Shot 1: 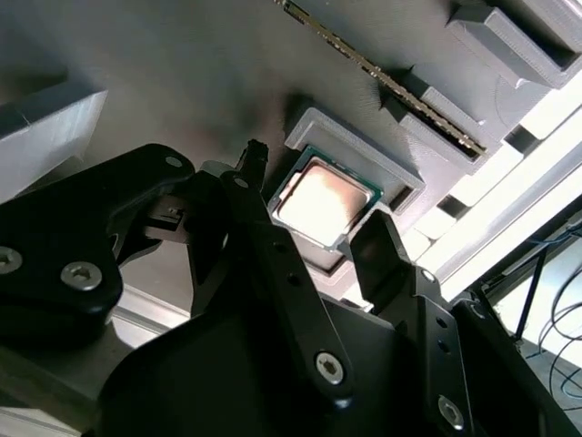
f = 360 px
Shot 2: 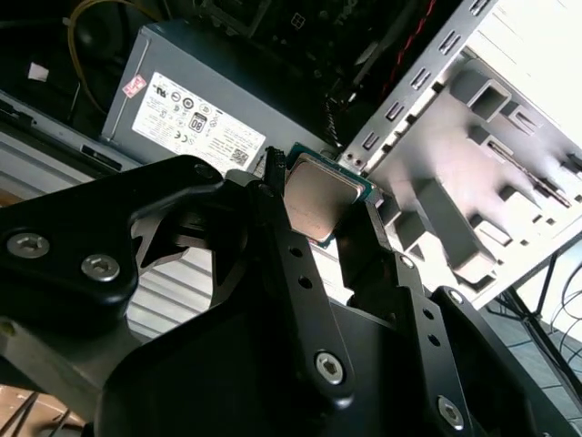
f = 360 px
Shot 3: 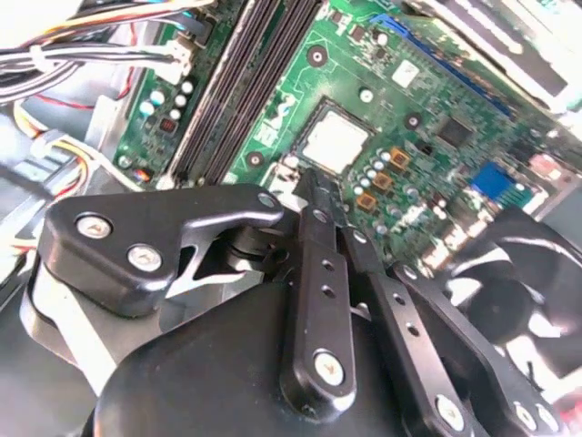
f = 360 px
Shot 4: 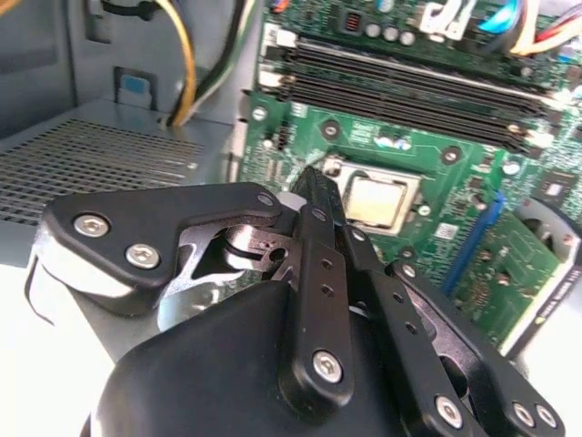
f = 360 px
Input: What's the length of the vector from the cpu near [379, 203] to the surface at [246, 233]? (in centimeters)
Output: Measured point to point, the cpu near [379, 203] and the surface at [246, 233] are 13.6 cm apart.
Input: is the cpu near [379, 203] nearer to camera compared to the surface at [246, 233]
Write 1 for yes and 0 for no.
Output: 0
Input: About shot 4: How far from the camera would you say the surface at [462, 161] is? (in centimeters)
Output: Looking through the camera, the surface at [462, 161] is about 22.0 cm away.
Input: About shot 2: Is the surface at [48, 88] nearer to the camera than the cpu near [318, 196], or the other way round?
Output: Between the cpu near [318, 196] and the surface at [48, 88], the one that comes first in depth is the cpu near [318, 196].
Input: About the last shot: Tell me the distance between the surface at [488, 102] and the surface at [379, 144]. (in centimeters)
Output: The segment joining the surface at [488, 102] and the surface at [379, 144] has a length of 6.3 cm.
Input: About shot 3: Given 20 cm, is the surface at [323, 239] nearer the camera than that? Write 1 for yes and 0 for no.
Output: 1
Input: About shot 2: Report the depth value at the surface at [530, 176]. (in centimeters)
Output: Looking through the camera, the surface at [530, 176] is about 40.3 cm away.
